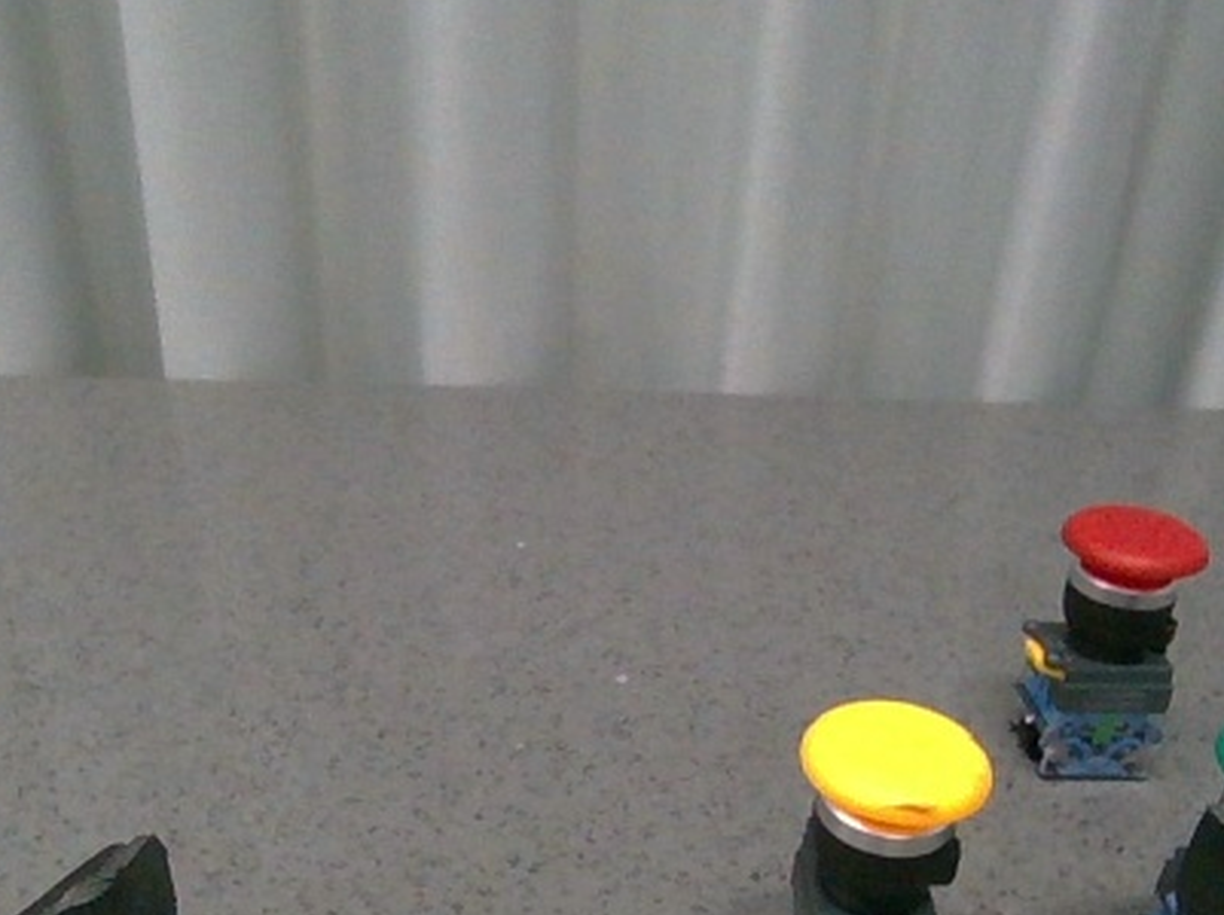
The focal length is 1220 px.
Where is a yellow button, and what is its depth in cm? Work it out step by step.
Position in the image: (898, 767)
Edges: (804, 768), (990, 768)
Apparent size = 990 − 804 = 186 px
True size ≈ 3.7 cm
Distance = focal length × true size / apparent size = 1220 × 3.7 / 186 = 24.3 cm
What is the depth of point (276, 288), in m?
0.664
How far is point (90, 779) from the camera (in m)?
0.361
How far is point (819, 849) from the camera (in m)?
0.262
